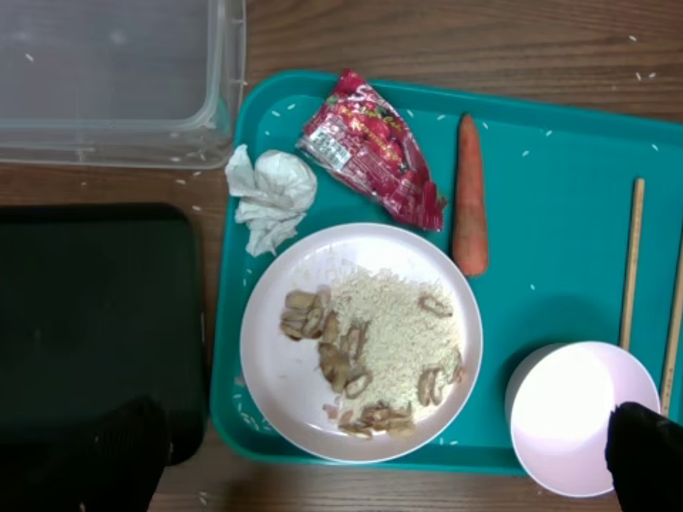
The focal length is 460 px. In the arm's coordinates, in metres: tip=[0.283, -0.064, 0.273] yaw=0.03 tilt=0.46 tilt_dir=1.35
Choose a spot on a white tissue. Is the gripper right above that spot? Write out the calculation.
White tissue: at (276, 187)
Going straight down, the gripper lands at: (345, 297)
Offset right in the image ≈ -0.052 m
Offset up in the image ≈ 0.082 m
Image right, in the arm's axes = (cos(yaw), sin(yaw)) = (cos(0.03), sin(0.03)) = (1.000, 0.030)
Image up, in the arm's axes = (-sin(yaw), cos(yaw)) = (-0.030, 1.000)
Move = offset right × image right + offset up × image up = -0.052 × (1.000, 0.030) + 0.082 × (-0.030, 1.000) = (-0.054, 0.080) m
Target = tip + move = (0.283, -0.064) + (-0.054, 0.080) = (0.229, 0.016) m
Distance to move = √((-0.054)² + 0.080²) = 0.097 m
Lined up (within 0.02 m)? 0.097 ≥ 0.02, so no
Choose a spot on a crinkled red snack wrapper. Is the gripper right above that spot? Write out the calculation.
Crinkled red snack wrapper: at (357, 141)
Going straight down, the gripper lands at: (345, 297)
Offset right in the image ≈ 0.008 m
Offset up in the image ≈ 0.120 m
Image right, in the arm's axes = (cos(yaw), sin(yaw)) = (cos(0.03), sin(0.03)) = (1.000, 0.030)
Image up, in the arm's axes = (-sin(yaw), cos(yaw)) = (-0.030, 1.000)
Move = offset right × image right + offset up × image up = 0.008 × (1.000, 0.030) + 0.120 × (-0.030, 1.000) = (0.004, 0.120) m
Target = tip + move = (0.283, -0.064) + (0.004, 0.120) = (0.287, 0.056) m
Distance to move = √(0.004² + 0.120²) = 0.120 m
Lined up (within 0.02 m)? 0.120 ≥ 0.02, so no
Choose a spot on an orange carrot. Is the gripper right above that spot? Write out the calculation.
Orange carrot: at (468, 235)
Going straight down, the gripper lands at: (345, 297)
Offset right in the image ≈ 0.093 m
Offset up in the image ≈ 0.049 m
Image right, in the arm's axes = (cos(yaw), sin(yaw)) = (cos(0.03), sin(0.03)) = (1.000, 0.030)
Image up, in the arm's axes = (-sin(yaw), cos(yaw)) = (-0.030, 1.000)
Move = offset right × image right + offset up × image up = 0.093 × (1.000, 0.030) + 0.049 × (-0.030, 1.000) = (0.092, 0.052) m
Target = tip + move = (0.283, -0.064) + (0.092, 0.052) = (0.375, -0.012) m
Distance to move = √(0.092² + 0.052²) = 0.106 m
Lined up (within 0.02 m)? 0.106 ≥ 0.02, so no
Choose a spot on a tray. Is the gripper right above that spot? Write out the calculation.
Tray: at (567, 155)
Going straight down, the gripper lands at: (345, 297)
Offset right in the image ≈ 0.185 m
Offset up in the image ≈ 0.120 m
Image right, in the arm's axes = (cos(yaw), sin(yaw)) = (cos(0.03), sin(0.03)) = (1.000, 0.030)
Image up, in the arm's axes = (-sin(yaw), cos(yaw)) = (-0.030, 1.000)
Move = offset right × image right + offset up × image up = 0.185 × (1.000, 0.030) + 0.120 × (-0.030, 1.000) = (0.181, 0.126) m
Target = tip + move = (0.283, -0.064) + (0.181, 0.126) = (0.464, 0.062) m
Distance to move = √(0.181² + 0.126²) = 0.221 m
Lined up (within 0.02 m)? 0.221 ≥ 0.02, so no
